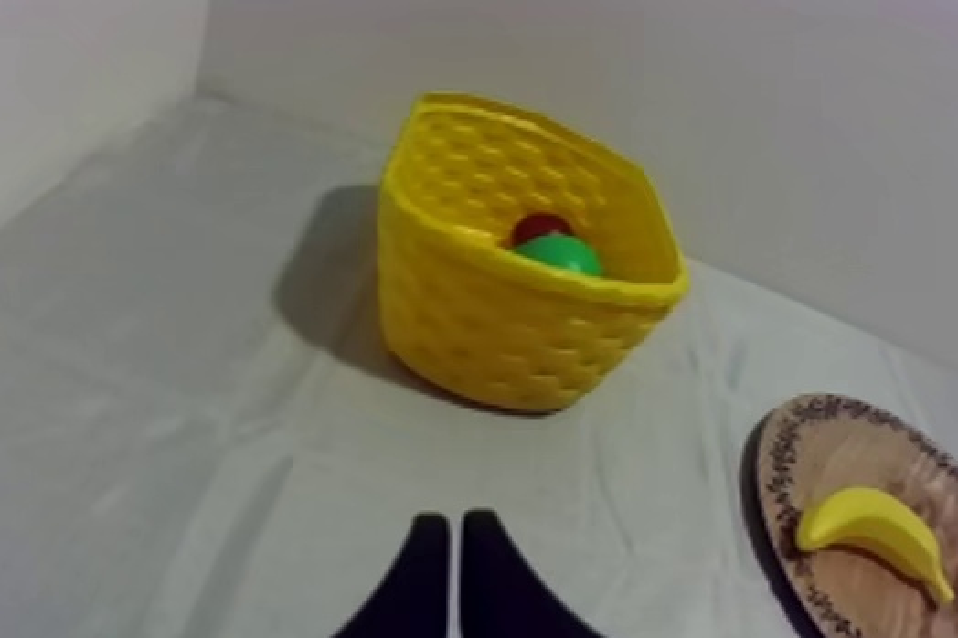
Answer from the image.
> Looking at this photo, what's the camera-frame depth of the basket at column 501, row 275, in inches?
~13.2 in
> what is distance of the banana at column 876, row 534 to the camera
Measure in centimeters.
~38.3 cm
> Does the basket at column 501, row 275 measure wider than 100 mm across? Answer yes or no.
yes
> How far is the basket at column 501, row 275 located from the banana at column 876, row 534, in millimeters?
~301 mm
